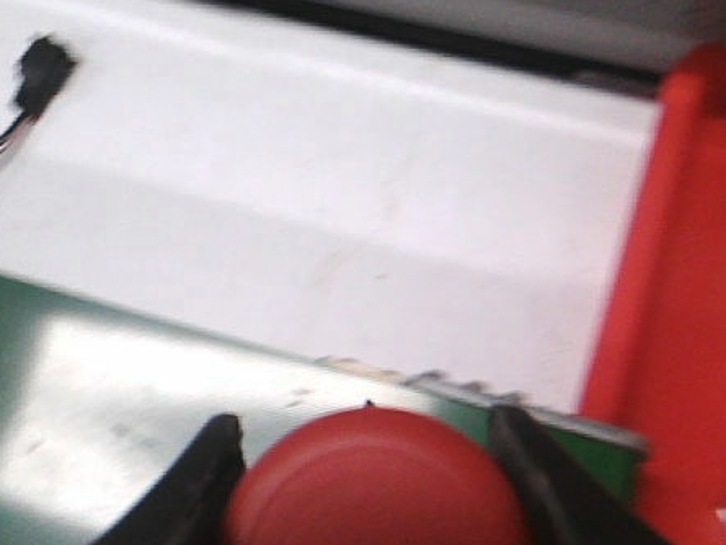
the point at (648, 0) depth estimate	30.9 centimetres
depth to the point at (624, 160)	36.2 centimetres
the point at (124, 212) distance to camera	37.4 centimetres
